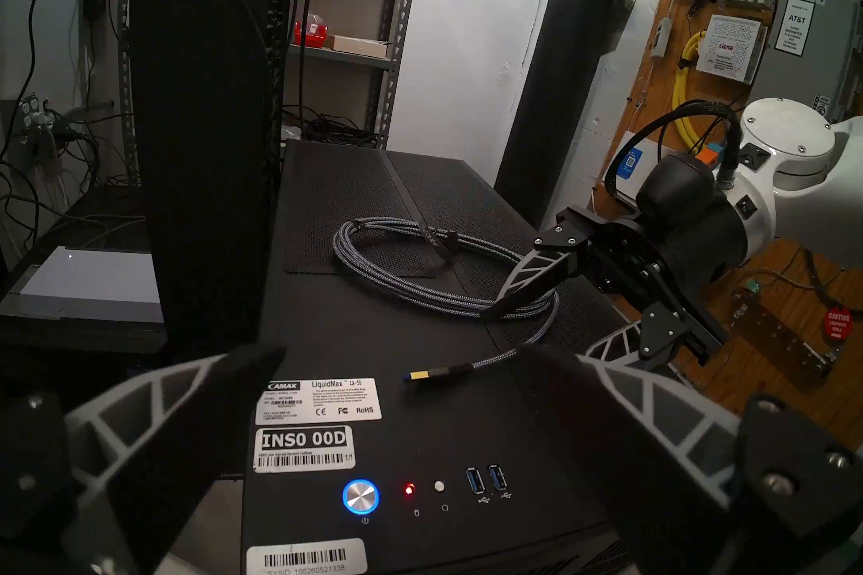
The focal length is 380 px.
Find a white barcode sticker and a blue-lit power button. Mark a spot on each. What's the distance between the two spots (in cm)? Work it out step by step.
White barcode sticker: pixel (320, 448), depth ≈ 19.5 cm
Blue-lit power button: pixel (359, 491), depth ≈ 17.9 cm
Offset across the image ≈ 2.6 cm
Depth offset = 19.5 - 17.9 = 1.6 cm
Straight-line distance = √(offset across the image² + depth offset²) = √(2.6² + 1.6²) = 3.1 cm
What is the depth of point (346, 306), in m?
0.30
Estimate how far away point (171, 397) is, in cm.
7.4
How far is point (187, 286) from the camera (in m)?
0.49
